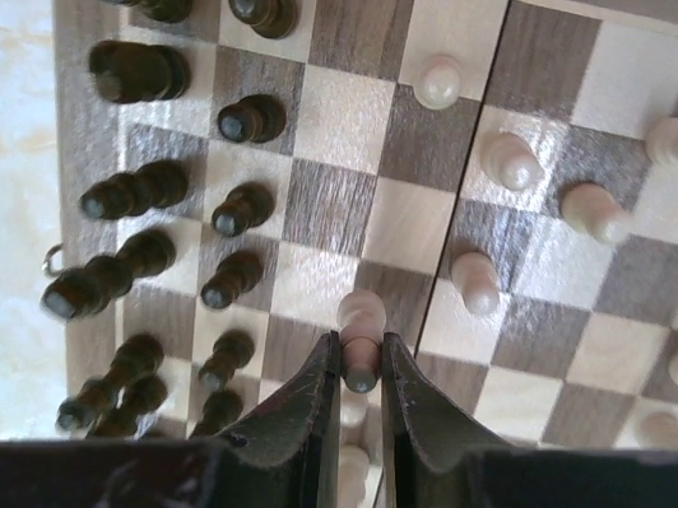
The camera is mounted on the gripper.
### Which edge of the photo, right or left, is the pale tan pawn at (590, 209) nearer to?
right

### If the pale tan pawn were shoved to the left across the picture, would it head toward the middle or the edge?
the middle

